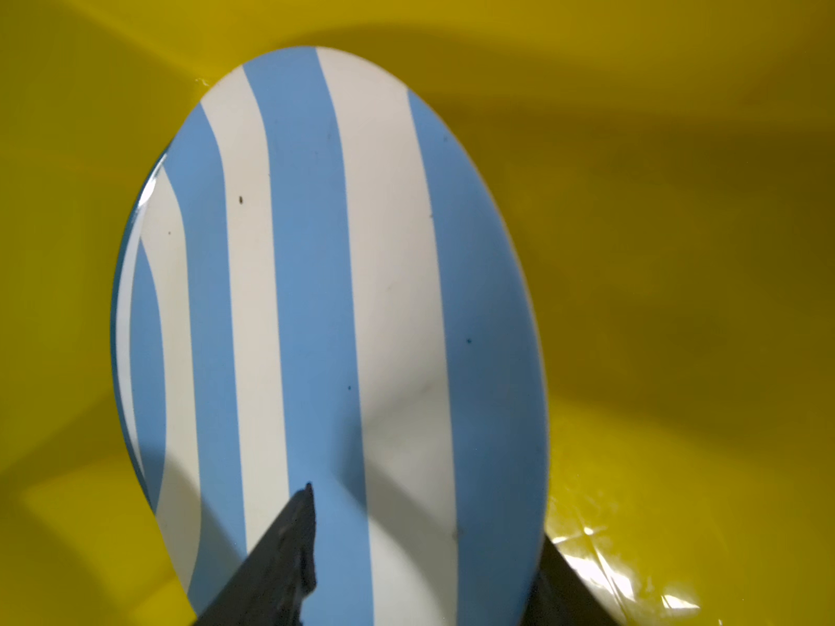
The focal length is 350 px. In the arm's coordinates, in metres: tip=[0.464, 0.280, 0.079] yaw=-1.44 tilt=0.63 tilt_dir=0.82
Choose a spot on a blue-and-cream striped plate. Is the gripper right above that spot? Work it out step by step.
Blue-and-cream striped plate: at (327, 340)
Spot straight below the gripper: (396, 507)
Offset right in the picture ~ -0.021 m
Offset up in the picture ~ 0.042 m
Picture right, in the arm's axes = (cos(yaw), sin(yaw)) = (cos(-1.44), sin(-1.44)) = (0.130, -0.991)
Picture up, in the arm's axes = (-sin(yaw), cos(yaw)) = (0.991, 0.130)
Move = offset right * picture right + offset up * picture up = -0.021 * (0.130, -0.991) + 0.042 * (0.991, 0.130) = (0.039, 0.026) m
Target = tip + move = (0.464, 0.280) + (0.039, 0.026) = (0.503, 0.306) m
Distance to move = sqrt(0.039**2 + 0.026**2) = 0.047 m
Lined up (within 0.02 m)? 0.047 >= 0.02, so no
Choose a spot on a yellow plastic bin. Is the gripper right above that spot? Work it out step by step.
Yellow plastic bin: at (686, 140)
Spot straight below the gripper: (396, 507)
Offset right in the picture ~ 0.076 m
Offset up in the picture ~ 0.098 m
Picture right, in the arm's axes = (cos(yaw), sin(yaw)) = (cos(-1.44), sin(-1.44)) = (0.130, -0.991)
Picture up, in the arm's axes = (-sin(yaw), cos(yaw)) = (0.991, 0.130)
Move = offset right * picture right + offset up * picture up = 0.076 * (0.130, -0.991) + 0.098 * (0.991, 0.130) = (0.107, -0.063) m
Target = tip + move = (0.464, 0.280) + (0.107, -0.063) = (0.571, 0.217) m
Distance to move = sqrt(0.107**2 + (-0.063)**2) = 0.124 m
Lined up (within 0.02 m)? 0.124 >= 0.02, so no
